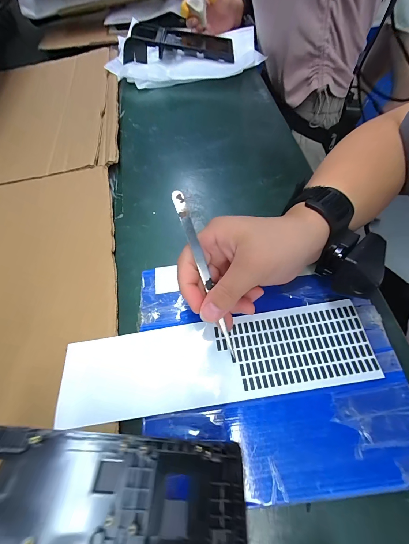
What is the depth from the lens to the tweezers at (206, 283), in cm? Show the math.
Edges: (175, 190), (233, 357)
True size parallel to the image plane ≈ 13.9 cm
Apparent size = √((233 − 175)² + (357 − 190)²) = 177 px
Focal length ≈ 240 px
Depth = focal length × true size / apparent size = 240 × 13.9 / 177 = 18.8 cm
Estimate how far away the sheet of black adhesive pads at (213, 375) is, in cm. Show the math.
Edges: (58, 394), (371, 344)
True size parallel to the image plane ≈ 26.2 cm
Apparent size = √((371 − 58)² + (394 − 344)²) = 317 px
Depth = focal length × true size / apparent size = 240 × 26.2 / 317 = 19.8 cm
